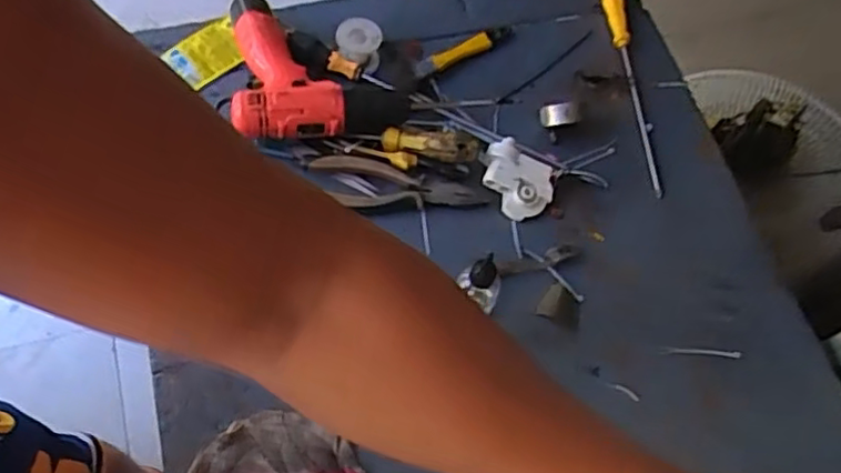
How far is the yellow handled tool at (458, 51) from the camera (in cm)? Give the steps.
Edge pixels: (415, 74), (511, 29)
Physical span parallel to the image plane ~ 12.5 cm
Span in the image = sqrt((511 - 415)**2 + (74 - 29)**2) = 106 px
Focal length ~ 700 px
Depth = focal length * physical span / span in the image = 700 * 12.5 / 106 = 82.5 cm
